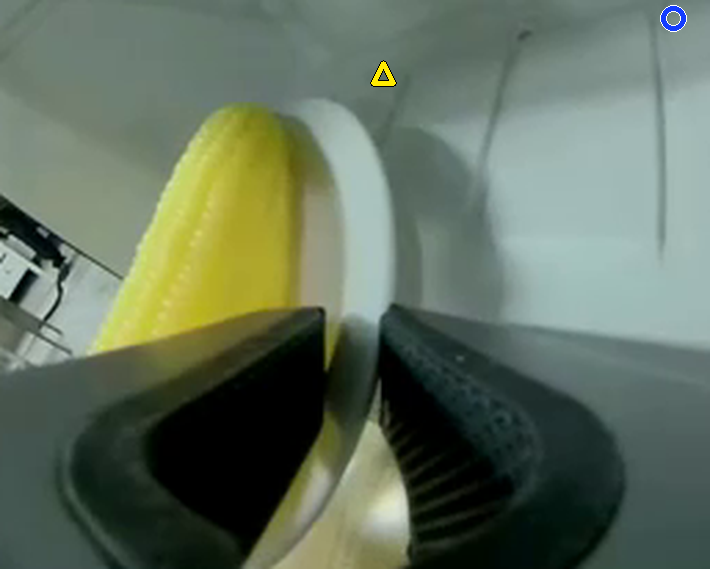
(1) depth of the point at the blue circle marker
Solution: 10.7 centimeters
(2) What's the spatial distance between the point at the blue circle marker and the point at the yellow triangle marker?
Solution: 15.3 centimeters
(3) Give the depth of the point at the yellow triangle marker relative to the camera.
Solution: 21.5 centimeters
